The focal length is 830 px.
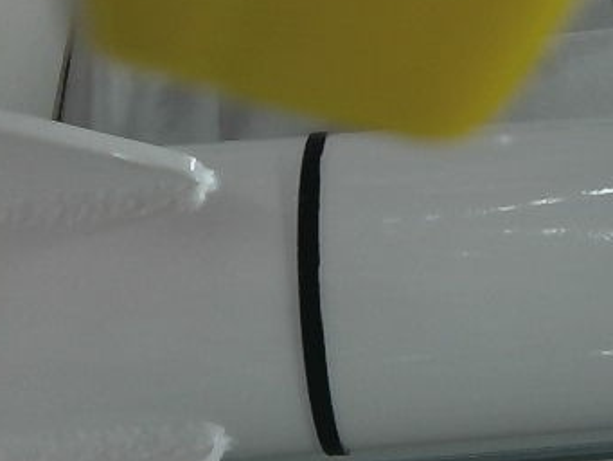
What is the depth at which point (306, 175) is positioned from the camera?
285mm

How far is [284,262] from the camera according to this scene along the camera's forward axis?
0.27m

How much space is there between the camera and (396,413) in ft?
0.92

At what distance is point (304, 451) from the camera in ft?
0.96

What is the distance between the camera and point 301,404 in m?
0.28

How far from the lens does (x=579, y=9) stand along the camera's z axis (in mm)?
717

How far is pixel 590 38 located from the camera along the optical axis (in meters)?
0.69

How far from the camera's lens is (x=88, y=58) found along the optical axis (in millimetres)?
684
